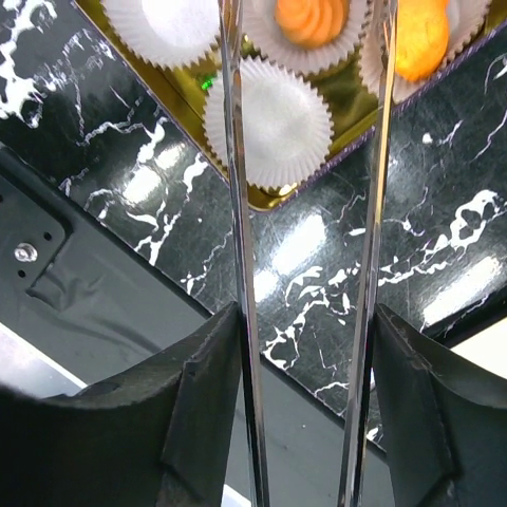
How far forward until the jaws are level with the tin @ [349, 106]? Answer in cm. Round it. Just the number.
14
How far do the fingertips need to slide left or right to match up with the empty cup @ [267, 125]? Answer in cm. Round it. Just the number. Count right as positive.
-2
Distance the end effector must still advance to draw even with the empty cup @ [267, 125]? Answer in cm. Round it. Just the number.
13
